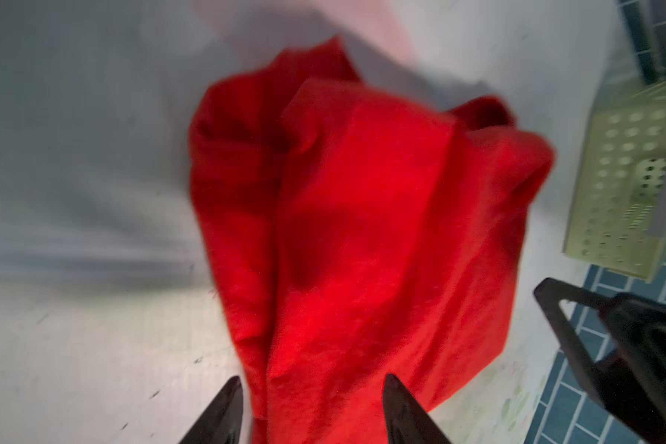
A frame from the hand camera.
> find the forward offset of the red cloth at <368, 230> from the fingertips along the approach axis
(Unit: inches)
About 2.0 in.
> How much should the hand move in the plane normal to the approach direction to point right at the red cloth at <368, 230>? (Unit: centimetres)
Go 2.7 cm to the right and 3.0 cm up.
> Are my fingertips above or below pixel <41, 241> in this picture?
The fingertips appear below pixel <41, 241> in the picture.
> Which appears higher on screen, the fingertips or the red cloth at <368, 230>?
In the picture, the red cloth at <368, 230> appears higher than the fingertips.
